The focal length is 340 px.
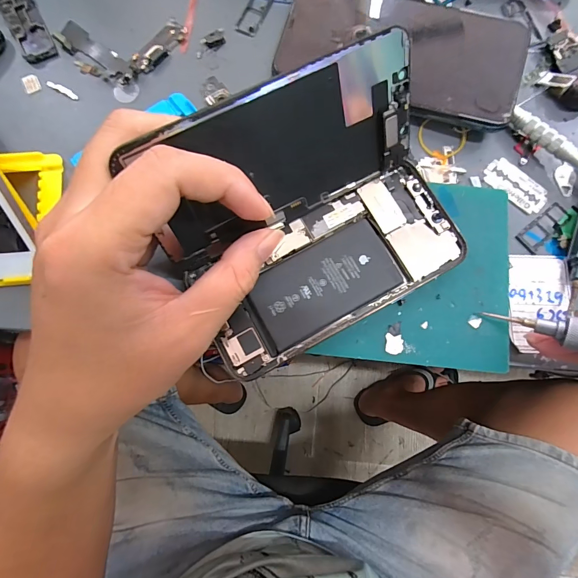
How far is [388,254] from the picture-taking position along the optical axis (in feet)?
0.624

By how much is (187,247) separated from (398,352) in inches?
4.93

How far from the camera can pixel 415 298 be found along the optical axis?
0.630 feet

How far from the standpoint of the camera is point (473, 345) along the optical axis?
0.618 ft

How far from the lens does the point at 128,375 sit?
5.60 inches

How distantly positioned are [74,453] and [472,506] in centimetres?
42.0

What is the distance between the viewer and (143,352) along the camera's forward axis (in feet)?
0.466

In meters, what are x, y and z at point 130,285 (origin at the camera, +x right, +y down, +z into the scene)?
(-0.062, -0.001, 0.135)

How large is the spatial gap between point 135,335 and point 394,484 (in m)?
0.432

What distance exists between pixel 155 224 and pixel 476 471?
18.70 inches

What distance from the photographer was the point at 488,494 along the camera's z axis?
393 millimetres

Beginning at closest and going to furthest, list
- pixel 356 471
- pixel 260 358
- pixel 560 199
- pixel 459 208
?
pixel 260 358, pixel 459 208, pixel 560 199, pixel 356 471

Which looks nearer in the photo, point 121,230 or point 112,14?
point 121,230

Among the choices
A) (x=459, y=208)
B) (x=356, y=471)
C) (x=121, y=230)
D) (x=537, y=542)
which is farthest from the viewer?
(x=356, y=471)

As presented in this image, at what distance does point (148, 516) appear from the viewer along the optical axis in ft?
1.235

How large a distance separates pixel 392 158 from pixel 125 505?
42.8cm

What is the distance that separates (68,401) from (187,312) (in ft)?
0.200

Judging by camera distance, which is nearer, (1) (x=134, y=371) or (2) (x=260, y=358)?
(1) (x=134, y=371)

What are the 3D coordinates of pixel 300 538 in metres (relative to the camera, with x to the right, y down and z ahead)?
(0.013, 0.282, 0.390)

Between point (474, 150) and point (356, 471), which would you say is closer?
point (474, 150)

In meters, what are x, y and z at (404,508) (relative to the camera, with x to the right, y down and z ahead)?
(0.139, 0.264, 0.412)

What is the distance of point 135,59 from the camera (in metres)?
0.230

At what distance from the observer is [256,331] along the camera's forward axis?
0.595 ft
